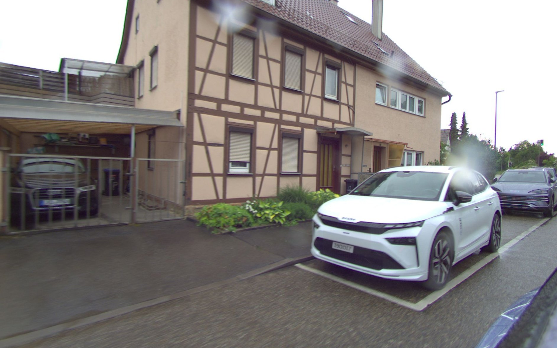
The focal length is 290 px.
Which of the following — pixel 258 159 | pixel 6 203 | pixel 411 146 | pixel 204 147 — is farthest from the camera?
pixel 411 146

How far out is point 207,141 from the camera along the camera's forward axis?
800 cm

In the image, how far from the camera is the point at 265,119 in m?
9.20

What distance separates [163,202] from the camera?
8.85m

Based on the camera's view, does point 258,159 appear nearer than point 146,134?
Yes

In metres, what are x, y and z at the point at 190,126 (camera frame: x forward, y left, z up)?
(7.68, 2.32, 1.21)

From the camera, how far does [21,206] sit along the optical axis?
6.26 m

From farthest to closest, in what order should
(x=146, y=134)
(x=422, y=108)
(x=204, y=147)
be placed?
(x=422, y=108) > (x=146, y=134) > (x=204, y=147)

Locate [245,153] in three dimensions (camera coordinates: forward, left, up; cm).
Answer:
(884, 100, 60)

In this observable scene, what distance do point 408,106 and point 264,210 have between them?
10.9m

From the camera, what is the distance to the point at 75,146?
40.0ft

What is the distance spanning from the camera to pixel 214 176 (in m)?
8.18

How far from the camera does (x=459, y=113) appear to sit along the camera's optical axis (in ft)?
218

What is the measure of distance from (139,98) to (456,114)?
72.0 meters

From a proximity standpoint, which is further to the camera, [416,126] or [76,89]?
[416,126]

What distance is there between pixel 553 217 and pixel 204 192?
1136 centimetres

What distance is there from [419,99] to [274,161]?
32.9 ft

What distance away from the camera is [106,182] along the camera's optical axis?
1136 cm

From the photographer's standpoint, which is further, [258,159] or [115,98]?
[115,98]

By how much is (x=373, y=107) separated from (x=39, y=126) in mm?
12575

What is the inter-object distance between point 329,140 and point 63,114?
327 inches

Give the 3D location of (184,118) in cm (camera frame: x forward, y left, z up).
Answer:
(777, 252, 142)

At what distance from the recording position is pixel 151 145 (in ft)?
33.8
